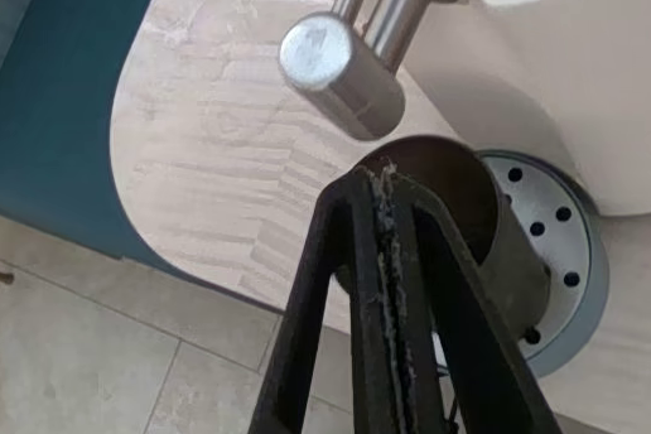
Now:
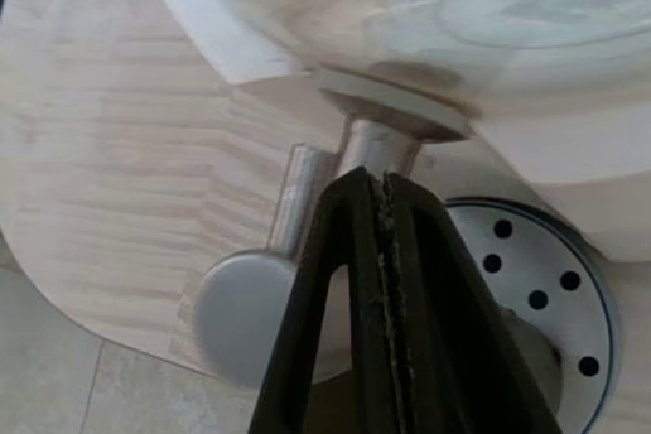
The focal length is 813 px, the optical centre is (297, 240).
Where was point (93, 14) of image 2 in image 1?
[216, 24]
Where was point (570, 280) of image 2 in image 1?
[564, 213]
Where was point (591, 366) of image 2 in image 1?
[573, 279]
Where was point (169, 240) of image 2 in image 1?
[252, 197]
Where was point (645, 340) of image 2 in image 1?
[627, 284]
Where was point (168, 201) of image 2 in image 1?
[255, 167]
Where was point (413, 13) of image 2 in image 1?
out of view
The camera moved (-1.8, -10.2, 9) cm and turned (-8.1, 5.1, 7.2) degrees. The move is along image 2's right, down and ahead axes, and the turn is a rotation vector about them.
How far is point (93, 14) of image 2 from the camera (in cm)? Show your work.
In image 1: (216, 24)
Lens distortion: small
Corrected for the turn = (216, 24) rotated by (8.1, -5.1, -7.2) degrees = (100, -91)
Disparity in y = -91 − 14 = -105 px
Pixels from centre = -91 − 240 = -331 px
Depth = (focal length × move down − pixels from centre × move ahead) / disparity = (813 × (-10.2) − (-331) × 9) / (-105) = (-8292.6 − (-2979)) / (-105) = -5313.6 / (-105) = 50.6 cm
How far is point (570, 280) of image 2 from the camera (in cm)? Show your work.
In image 1: (564, 213)
Lens distortion: small
Corrected for the turn = (564, 213) rotated by (8.1, -5.1, -7.2) degrees = (477, 70)
Disparity in y = 70 − 280 = -210 px
Pixels from centre = 70 − 240 = -170 px
Depth = (focal length × move down − pixels from centre × move ahead) / disparity = (813 × (-10.2) − (-170) × 9) / (-210) = (-8292.6 − (-1530)) / (-210) = -6762.6 / (-210) = 32.2 cm
